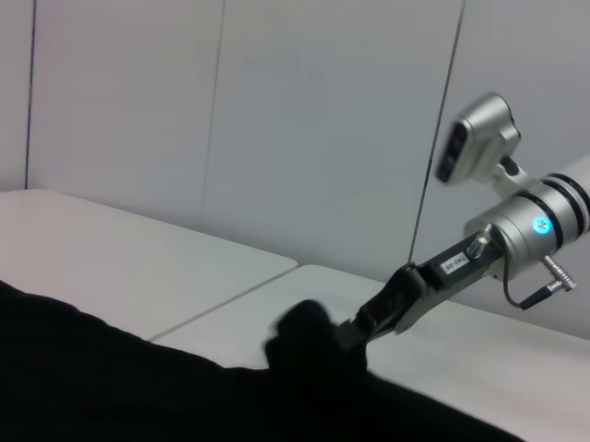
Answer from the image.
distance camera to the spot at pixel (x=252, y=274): 828 millimetres.
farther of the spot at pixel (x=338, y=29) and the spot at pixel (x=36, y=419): The spot at pixel (x=338, y=29).
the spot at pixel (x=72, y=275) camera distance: 714 millimetres.
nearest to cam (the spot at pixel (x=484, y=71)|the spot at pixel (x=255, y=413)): The spot at pixel (x=255, y=413).
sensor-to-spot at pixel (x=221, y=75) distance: 964 millimetres.
